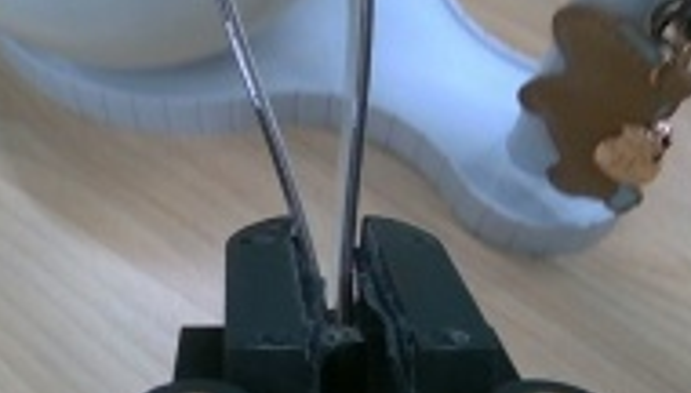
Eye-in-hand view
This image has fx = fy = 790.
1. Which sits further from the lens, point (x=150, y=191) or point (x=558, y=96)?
point (x=150, y=191)
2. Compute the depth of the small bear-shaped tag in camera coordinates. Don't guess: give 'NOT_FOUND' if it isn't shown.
19.2 cm
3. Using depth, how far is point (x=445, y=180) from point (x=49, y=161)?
12.1 cm
